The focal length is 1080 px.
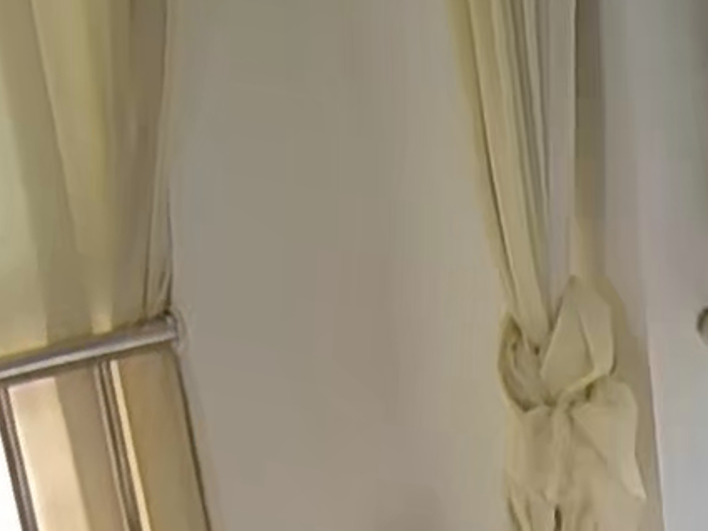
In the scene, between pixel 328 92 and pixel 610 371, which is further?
pixel 328 92

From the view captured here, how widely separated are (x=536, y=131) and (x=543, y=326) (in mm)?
182

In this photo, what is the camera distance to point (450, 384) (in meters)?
1.382

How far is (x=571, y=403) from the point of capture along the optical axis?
996 mm

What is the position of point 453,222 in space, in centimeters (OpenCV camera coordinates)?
(12.4, -5.3, 134.7)

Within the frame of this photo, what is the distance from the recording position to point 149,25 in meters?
1.219

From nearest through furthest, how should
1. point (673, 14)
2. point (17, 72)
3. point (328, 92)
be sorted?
point (673, 14) < point (17, 72) < point (328, 92)

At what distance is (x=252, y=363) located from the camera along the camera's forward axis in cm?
135.1

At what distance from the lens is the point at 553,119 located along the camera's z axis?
38.33 inches

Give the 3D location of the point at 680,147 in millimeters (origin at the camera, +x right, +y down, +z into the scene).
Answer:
(301, -108, 995)

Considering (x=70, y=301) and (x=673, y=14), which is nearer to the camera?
(x=673, y=14)

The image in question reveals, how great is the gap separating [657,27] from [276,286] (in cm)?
57.2

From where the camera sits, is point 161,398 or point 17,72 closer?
point 17,72

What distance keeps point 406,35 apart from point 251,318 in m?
0.390

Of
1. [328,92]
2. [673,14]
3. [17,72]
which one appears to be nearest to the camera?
[673,14]

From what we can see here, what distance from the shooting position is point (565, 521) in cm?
105.5

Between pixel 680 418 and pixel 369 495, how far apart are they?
1.609 feet

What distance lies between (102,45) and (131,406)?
0.420 m

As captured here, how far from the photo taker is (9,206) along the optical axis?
47.18 inches

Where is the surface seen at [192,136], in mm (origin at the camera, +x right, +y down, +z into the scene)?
(-185, -148, 1263)

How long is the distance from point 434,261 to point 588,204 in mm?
370

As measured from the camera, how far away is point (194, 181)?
1.273 meters

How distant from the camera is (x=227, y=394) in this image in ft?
4.414
